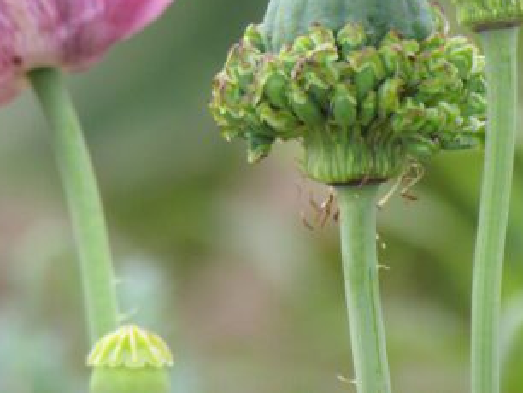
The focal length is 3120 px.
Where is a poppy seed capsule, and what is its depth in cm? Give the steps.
Location: (351, 69)
Opposite edges: (248, 28), (481, 117)
Size in pixels = sqrt((481 - 248)^2 + (117 - 28)^2) = 249 px
True size: about 4.0 cm
Distance from the camera = focal length * true size / size in pixels = 3120 * 4.0 / 249 = 50.1 cm
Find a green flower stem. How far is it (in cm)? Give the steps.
Location: (79, 202)
Opposite edges: (52, 69), (106, 332)
Size in pixels = sqrt((106 - 52)^2 + (332 - 69)^2) = 268 px
True size: about 4.7 cm
Distance from the camera = focal length * true size / size in pixels = 3120 * 4.7 / 268 = 54.7 cm
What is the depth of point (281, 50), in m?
0.499
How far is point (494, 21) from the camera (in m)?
0.488
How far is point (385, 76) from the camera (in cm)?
49.2
